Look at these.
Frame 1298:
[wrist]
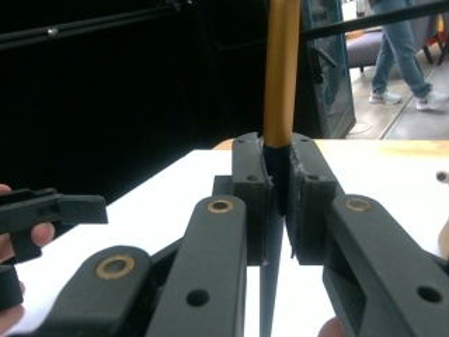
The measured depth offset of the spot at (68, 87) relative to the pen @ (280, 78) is 1.04 m.
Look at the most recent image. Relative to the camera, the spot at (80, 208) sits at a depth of 0.26 m.
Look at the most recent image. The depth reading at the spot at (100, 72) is 1.20 m.
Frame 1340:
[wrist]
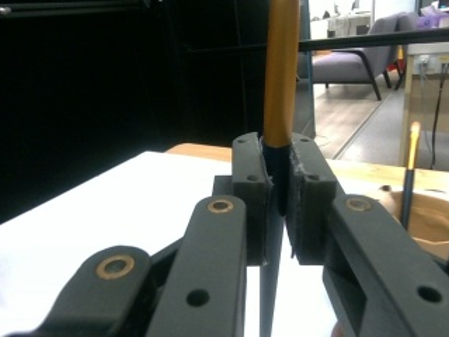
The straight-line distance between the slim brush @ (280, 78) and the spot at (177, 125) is 1.59 m.
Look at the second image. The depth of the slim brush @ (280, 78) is 0.09 m.
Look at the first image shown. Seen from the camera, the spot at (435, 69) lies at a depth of 2.89 m.
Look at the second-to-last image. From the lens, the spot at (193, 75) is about 1.51 m away.
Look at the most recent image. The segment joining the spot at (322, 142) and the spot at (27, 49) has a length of 1.87 m.
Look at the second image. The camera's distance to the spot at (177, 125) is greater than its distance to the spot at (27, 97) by 0.54 m.
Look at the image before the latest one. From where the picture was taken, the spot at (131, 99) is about 1.31 m away.
